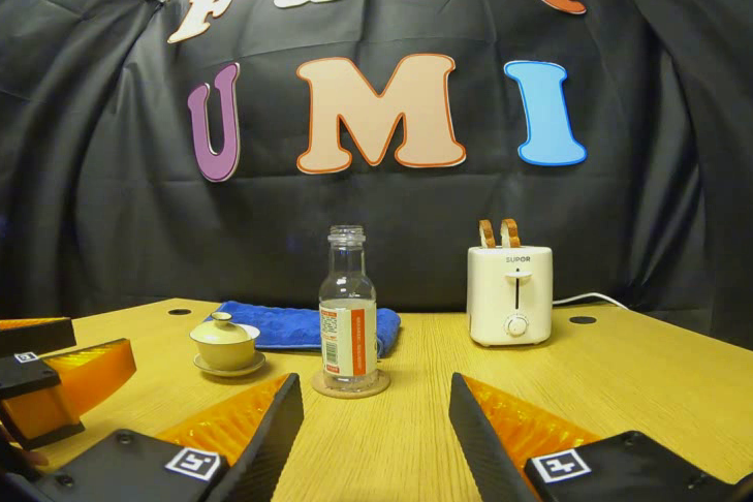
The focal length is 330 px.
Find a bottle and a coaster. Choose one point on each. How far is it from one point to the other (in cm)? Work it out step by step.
Bottle: pixel (346, 294), depth ≈ 31.9 cm
Coaster: pixel (318, 377), depth ≈ 34.5 cm
Difference across the image ≈ 12.6 cm
Depth difference = 34.5 − 31.9 = 2.6 cm
Distance = √(difference across the image² + depth difference²) = √(12.6² + 2.6²) = 12.9 cm
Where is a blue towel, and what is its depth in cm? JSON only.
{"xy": [290, 325], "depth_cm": 48.6}
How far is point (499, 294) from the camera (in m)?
0.44
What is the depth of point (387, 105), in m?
0.63
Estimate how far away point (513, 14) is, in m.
0.61
